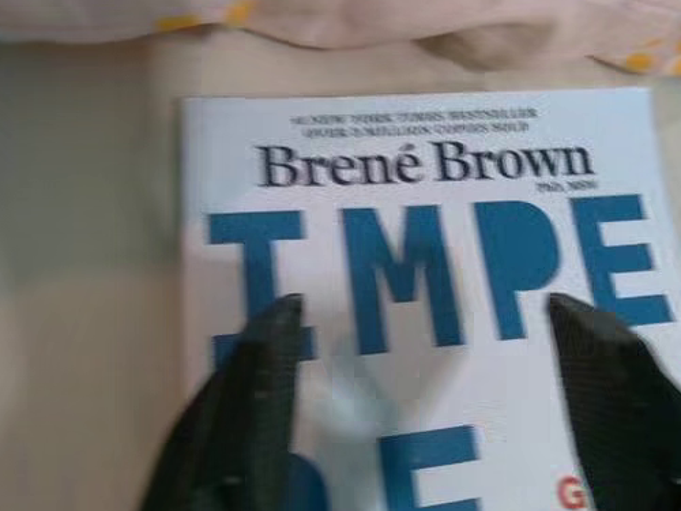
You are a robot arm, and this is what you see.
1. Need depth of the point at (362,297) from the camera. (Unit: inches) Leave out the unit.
5.8
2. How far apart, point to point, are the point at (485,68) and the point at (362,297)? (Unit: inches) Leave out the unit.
4.7
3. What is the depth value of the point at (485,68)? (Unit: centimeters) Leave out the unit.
21.4
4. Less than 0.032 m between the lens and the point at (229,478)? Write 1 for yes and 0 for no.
0
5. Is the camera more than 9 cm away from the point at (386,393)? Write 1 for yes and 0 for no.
1
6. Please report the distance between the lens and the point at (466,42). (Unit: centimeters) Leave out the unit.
20.1
